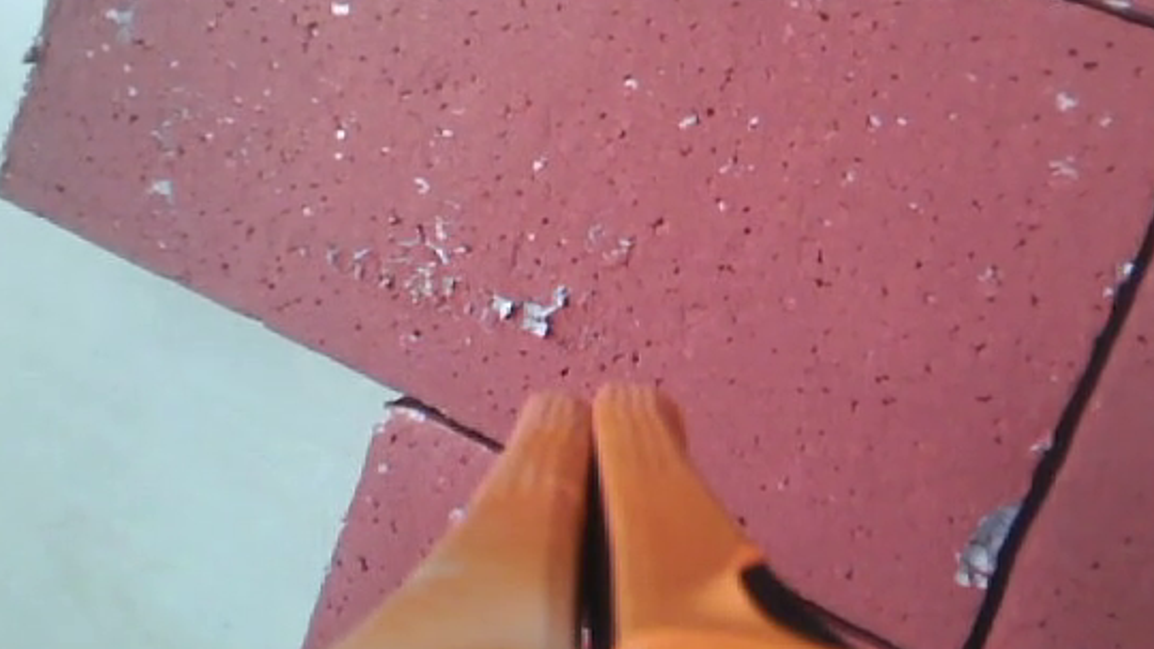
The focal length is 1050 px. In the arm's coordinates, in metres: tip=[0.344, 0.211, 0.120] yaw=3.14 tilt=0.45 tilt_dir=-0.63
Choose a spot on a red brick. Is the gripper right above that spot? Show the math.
Red brick: at (834, 180)
Spot straight below the gripper: (755, 317)
Error right in the picture ≈ 0.013 m
Error up in the picture ≈ 0.027 m
Picture right, in the arm's axes = (cos(yaw), sin(yaw)) = (cos(3.14), sin(3.14)) = (-1.000, 0.002)
Picture up, in the arm's axes = (-sin(yaw), cos(yaw)) = (-0.002, -1.000)
Move = error right · picture right + error up · picture up = 0.013 · (-1.000, 0.002) + 0.027 · (-0.002, -1.000) = (-0.013, -0.027) m
New position = tip + move = (0.344, 0.211) + (-0.013, -0.027) = (0.331, 0.184) m
Length of the move = √((-0.013)² + (-0.027)²) = 0.030 m
Lined up (within 0.02 m)? 0.030 ≥ 0.02, so no
